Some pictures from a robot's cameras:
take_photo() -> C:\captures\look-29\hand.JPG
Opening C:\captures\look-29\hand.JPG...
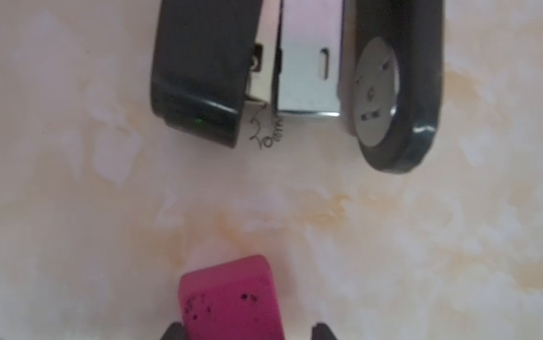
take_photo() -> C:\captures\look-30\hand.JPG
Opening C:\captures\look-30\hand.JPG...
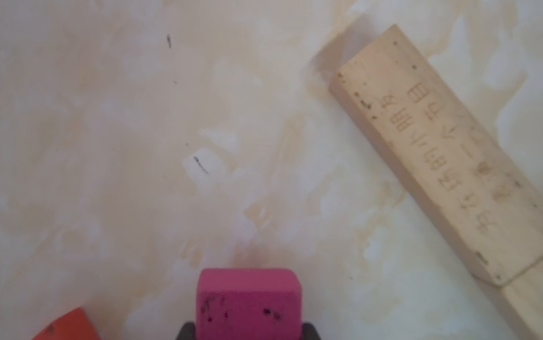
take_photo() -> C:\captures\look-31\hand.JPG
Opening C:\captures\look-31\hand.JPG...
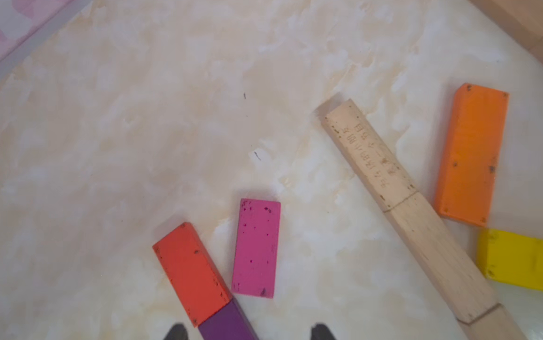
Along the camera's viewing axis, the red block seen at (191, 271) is 220 mm out.
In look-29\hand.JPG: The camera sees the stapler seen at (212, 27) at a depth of 75 mm.
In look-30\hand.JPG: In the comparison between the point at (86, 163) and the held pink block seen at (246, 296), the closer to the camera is the held pink block seen at (246, 296).
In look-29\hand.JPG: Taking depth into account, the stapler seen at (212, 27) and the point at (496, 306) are 139 mm apart.
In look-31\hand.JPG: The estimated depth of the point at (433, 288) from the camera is 222 mm.
